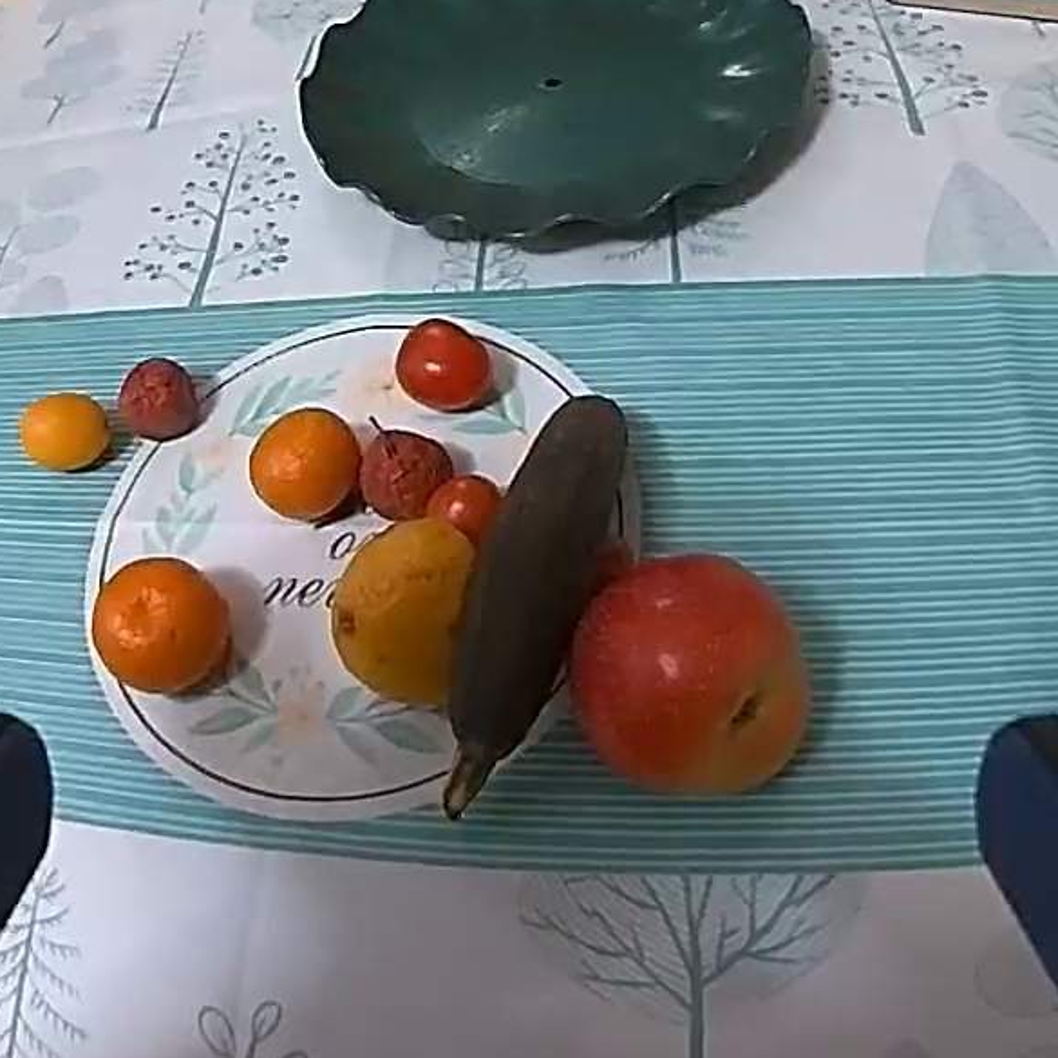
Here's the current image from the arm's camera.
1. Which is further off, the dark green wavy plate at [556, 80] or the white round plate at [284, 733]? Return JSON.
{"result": "dark green wavy plate"}
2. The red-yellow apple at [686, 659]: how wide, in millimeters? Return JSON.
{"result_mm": 64}
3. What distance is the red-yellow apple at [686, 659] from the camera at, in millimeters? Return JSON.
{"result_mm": 277}
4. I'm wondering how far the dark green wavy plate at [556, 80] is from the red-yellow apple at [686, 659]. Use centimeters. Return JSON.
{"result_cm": 33.4}
